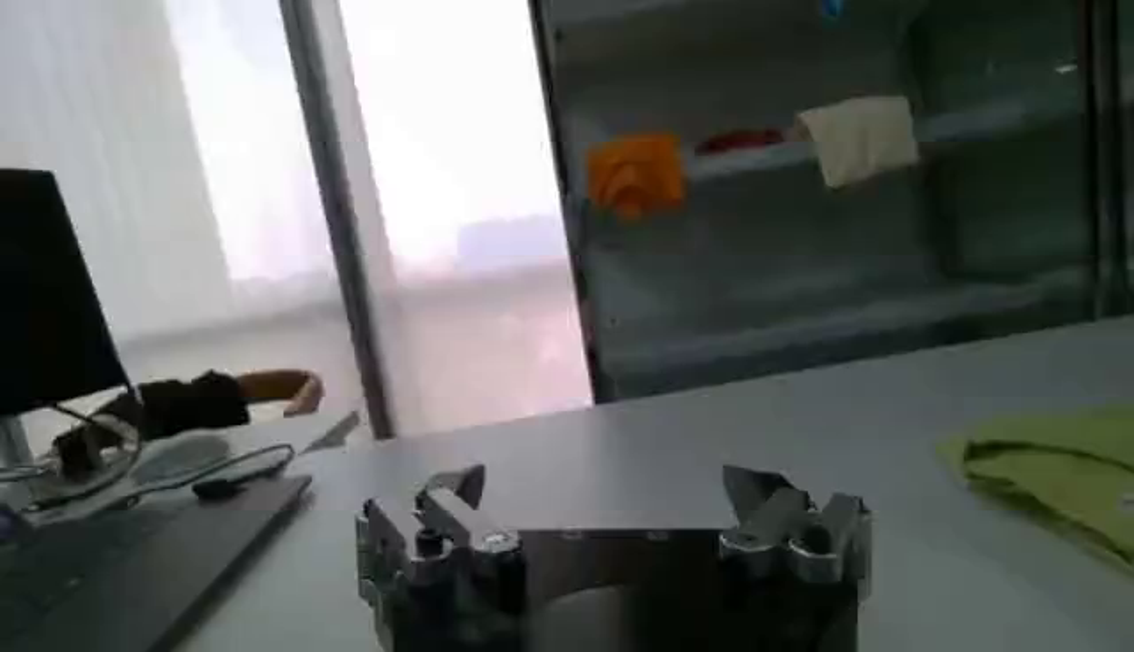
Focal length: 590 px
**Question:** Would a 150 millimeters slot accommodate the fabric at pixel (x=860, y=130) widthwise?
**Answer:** no

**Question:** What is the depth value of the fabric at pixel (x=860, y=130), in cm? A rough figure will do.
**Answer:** 113

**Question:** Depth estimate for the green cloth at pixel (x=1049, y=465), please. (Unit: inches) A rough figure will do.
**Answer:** 14

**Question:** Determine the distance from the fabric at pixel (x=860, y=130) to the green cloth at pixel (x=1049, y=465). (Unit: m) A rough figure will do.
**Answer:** 0.96

